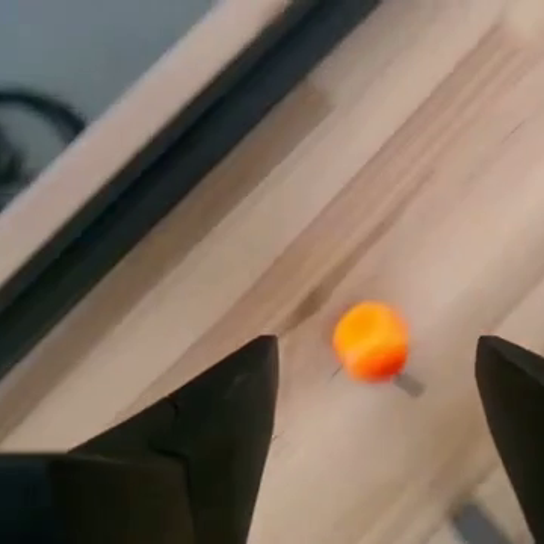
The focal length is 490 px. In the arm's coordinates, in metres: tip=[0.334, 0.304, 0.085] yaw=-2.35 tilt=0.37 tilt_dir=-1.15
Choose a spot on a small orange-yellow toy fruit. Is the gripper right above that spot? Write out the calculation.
Small orange-yellow toy fruit: at (370, 337)
Where the gripper would land: (334, 323)
Offset right in the image ≈ 0.012 m
Offset up in the image ≈ -0.004 m
Image right, in the arm's axes = (cos(yaw), sin(yaw)) = (cos(-2.35), sin(-2.35)) = (-0.703, -0.711)
Image up, in the arm's axes = (-sin(yaw), cos(yaw)) = (0.711, -0.703)
Move = offset right × image right + offset up × image up = 0.012 × (-0.703, -0.711) + (-0.004) × (0.711, -0.703) = (-0.011, -0.006) m
Target = tip + move = (0.334, 0.304) + (-0.011, -0.006) = (0.323, 0.298) m
Distance to move = √((-0.011)² + (-0.006)²) = 0.013 m
Lined up (within 0.02 m)? 0.013 < 0.02, so yes
